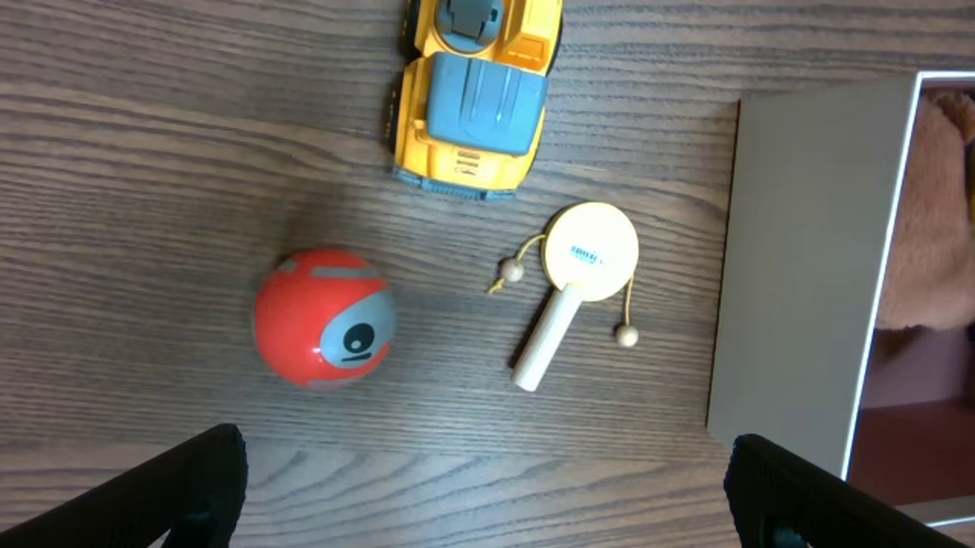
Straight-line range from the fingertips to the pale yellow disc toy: 16.7 cm.
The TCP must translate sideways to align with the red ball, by 6.0 cm to the left.
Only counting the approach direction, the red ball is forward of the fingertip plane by 9.0 cm.
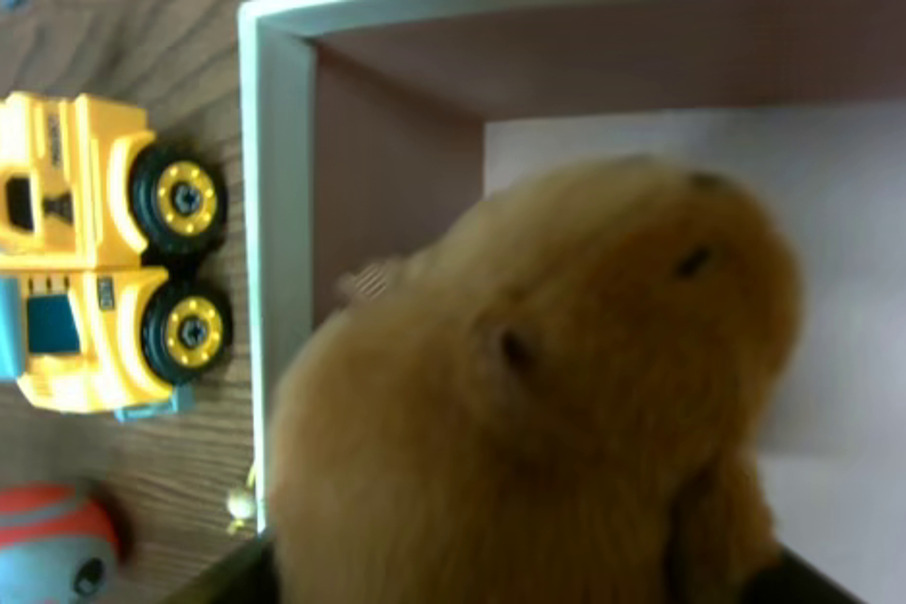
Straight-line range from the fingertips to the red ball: 19.9 cm.
